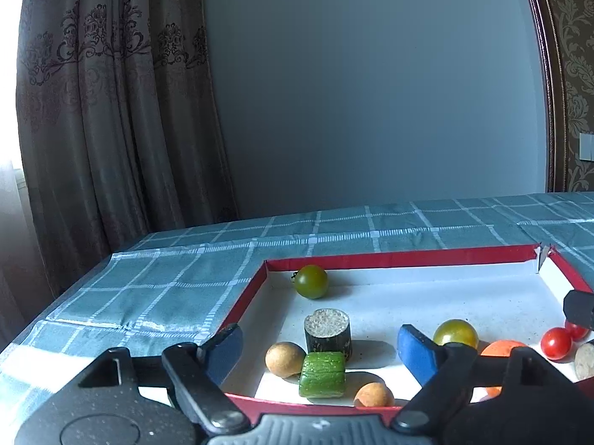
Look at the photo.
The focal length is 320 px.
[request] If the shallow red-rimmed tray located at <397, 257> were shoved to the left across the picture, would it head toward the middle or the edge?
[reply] The middle.
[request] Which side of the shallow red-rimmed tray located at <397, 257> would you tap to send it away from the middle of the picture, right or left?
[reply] Left.
